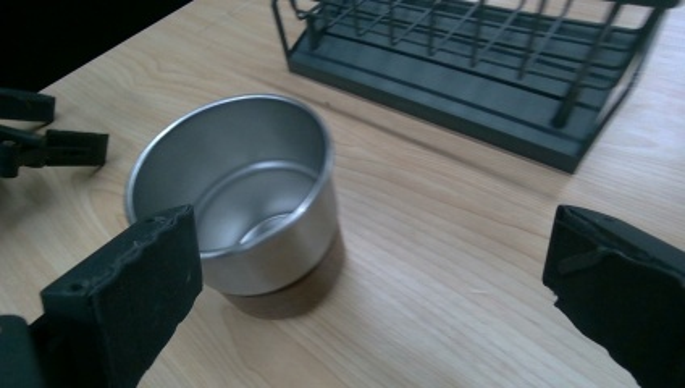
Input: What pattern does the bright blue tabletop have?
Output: It's light brown, not blue, with wood grain.
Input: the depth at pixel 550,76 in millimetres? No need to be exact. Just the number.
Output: 220
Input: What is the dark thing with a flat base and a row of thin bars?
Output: It is a rack, like one for drying dishes.
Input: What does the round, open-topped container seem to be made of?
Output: Shiny metal, probably steel
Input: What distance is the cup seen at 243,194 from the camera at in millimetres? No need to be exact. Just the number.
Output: 185
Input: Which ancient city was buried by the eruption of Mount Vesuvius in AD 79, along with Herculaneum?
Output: The Roman city of Pompeii was buried by that eruption.
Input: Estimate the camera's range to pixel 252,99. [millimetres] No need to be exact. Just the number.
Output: 155
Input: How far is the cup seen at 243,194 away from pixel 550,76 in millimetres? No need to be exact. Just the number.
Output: 201
